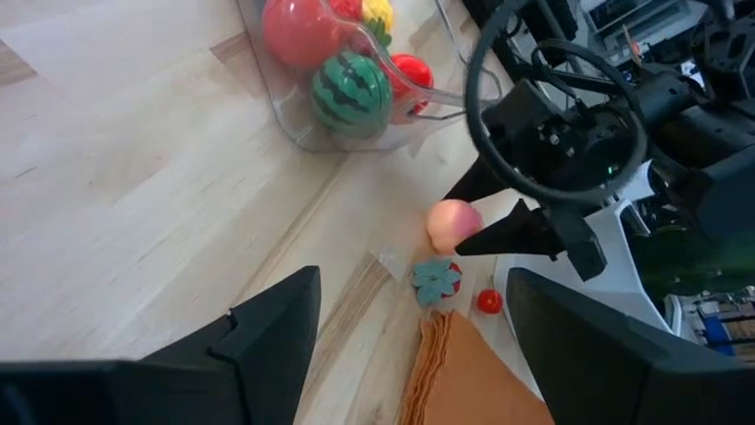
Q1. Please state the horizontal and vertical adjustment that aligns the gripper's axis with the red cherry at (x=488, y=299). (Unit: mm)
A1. Shift 87mm to the right and 134mm down.

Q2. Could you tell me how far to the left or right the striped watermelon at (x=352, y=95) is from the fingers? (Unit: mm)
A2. About 30mm to the left.

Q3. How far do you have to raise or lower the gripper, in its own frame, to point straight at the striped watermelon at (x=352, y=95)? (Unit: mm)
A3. The gripper should go 45mm up.

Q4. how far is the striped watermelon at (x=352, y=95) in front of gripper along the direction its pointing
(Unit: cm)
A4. 17.1cm from the fingertips.

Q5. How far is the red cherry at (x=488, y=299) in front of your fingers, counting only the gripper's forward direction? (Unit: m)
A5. Estimated 0.205m.

